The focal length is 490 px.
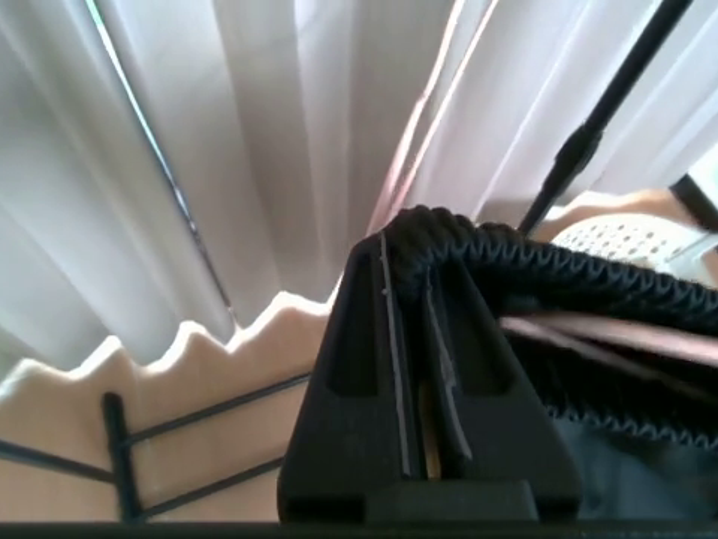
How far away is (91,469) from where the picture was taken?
91.4 cm

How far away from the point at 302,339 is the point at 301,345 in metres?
0.017

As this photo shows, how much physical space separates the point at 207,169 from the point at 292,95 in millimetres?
178

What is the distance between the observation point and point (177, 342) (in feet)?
4.064

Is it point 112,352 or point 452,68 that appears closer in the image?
point 452,68

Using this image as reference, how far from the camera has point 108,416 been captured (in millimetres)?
1127

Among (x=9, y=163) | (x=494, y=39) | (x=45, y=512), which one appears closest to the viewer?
(x=9, y=163)

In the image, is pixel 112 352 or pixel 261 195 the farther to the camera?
pixel 112 352

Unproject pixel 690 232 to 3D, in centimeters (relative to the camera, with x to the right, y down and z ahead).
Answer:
(74.7, -8.3, 108.9)

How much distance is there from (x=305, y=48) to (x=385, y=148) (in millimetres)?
301

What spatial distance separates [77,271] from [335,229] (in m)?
0.513

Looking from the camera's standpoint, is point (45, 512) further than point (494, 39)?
Yes

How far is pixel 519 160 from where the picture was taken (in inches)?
42.96

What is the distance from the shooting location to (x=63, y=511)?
3.435 ft

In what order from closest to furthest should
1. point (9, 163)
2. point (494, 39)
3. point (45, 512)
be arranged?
point (9, 163)
point (494, 39)
point (45, 512)

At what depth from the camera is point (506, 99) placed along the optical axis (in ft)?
2.951

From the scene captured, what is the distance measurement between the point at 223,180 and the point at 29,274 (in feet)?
1.207

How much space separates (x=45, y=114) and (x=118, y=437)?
78.0cm

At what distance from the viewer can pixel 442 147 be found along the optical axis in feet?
3.391

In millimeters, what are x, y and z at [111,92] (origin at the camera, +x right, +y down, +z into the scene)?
(-289, -208, 573)

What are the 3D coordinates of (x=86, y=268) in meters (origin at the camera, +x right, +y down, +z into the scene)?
(-0.459, -0.001, 0.826)

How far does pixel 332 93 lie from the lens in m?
0.755

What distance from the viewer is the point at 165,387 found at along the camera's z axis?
1189 mm
